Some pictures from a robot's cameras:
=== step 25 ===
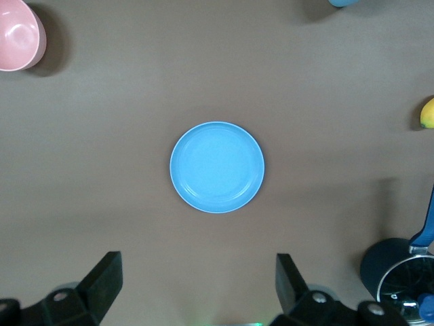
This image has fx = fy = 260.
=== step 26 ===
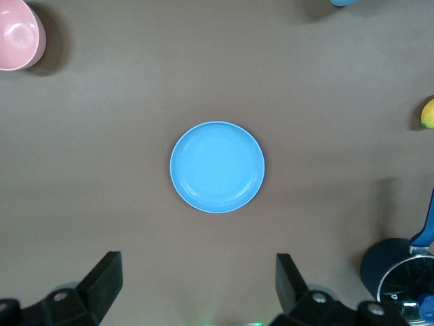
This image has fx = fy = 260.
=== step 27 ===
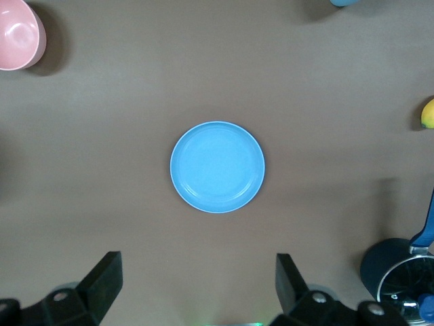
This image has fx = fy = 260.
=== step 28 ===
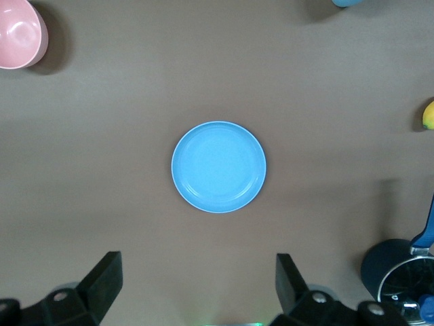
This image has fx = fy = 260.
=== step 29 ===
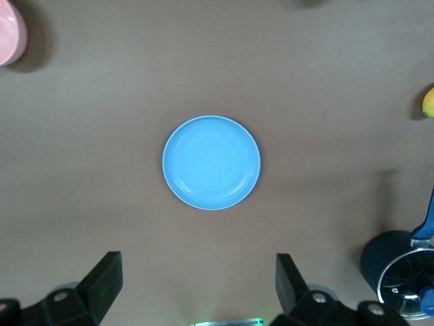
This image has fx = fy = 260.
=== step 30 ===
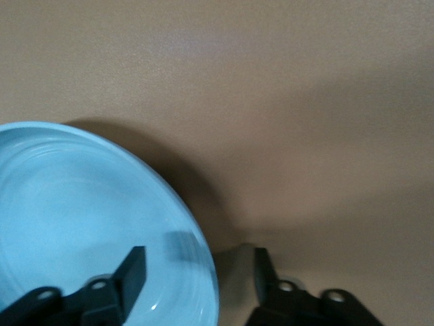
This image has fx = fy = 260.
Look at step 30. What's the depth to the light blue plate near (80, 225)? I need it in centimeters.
17.7
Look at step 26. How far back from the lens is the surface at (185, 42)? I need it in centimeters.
52.3
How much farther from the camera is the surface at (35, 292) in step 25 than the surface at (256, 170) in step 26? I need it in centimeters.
8.7
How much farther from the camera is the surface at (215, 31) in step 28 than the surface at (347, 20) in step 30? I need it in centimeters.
39.5
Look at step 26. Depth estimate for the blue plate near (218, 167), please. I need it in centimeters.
56.9
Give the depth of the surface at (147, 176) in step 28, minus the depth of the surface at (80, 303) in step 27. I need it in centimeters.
47.7
